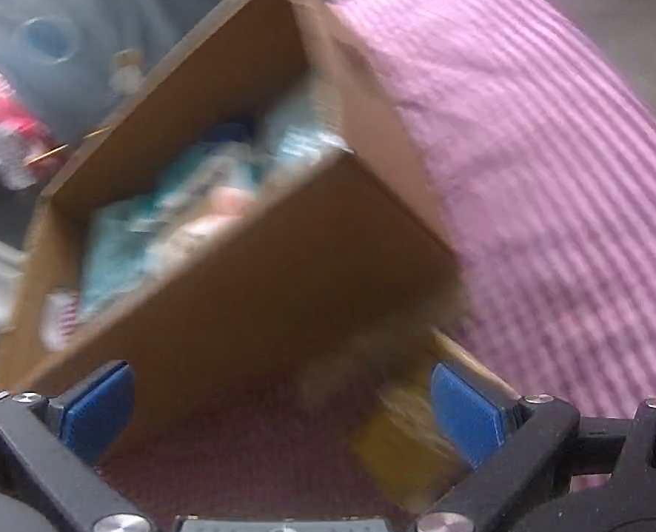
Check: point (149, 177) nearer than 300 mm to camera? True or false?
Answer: False.
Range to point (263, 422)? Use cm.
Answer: 34.2 cm.
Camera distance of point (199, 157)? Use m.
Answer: Around 0.470 m.
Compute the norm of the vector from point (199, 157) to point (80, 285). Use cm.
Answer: Roughly 19.1 cm.
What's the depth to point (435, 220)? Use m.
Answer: 0.291 m.
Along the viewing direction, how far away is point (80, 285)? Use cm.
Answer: 52.5 cm or so.
